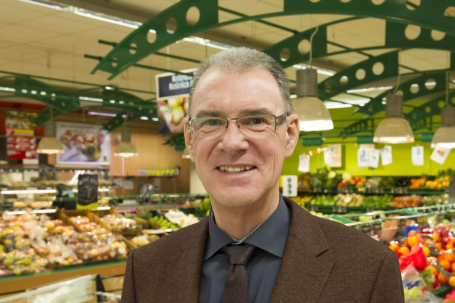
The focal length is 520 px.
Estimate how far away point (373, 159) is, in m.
10.30
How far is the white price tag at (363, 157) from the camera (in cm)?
1070.3
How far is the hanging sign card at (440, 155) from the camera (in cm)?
782.8
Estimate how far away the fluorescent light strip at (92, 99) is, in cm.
807.0
